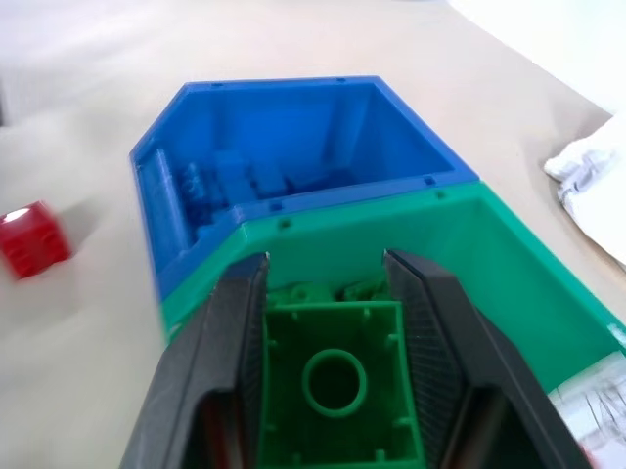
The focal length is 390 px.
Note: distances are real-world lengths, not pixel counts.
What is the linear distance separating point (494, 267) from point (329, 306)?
0.150m

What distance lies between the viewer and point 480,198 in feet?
0.661

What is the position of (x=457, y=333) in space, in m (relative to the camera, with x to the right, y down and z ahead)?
(0.024, 0.016, 0.062)

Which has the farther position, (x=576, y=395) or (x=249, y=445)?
(x=576, y=395)

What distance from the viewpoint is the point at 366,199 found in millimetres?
179

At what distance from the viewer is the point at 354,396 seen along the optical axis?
0.268 ft

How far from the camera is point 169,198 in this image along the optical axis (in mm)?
207

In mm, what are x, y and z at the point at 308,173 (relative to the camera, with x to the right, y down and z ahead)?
(1, -45, 292)

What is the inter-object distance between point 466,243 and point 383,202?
2.52 inches

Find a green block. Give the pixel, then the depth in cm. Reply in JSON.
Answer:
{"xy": [333, 392], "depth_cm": 8.2}

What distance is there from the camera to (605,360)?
15.9 centimetres

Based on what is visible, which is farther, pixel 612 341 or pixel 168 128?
pixel 168 128

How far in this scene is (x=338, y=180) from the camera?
0.301 metres

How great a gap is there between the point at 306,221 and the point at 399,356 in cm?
9.1

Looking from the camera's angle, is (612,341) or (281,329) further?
(612,341)

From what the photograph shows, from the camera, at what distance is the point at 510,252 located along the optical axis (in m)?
0.194

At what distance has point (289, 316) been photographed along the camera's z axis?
8.3cm

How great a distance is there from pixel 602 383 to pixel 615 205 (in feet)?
0.762
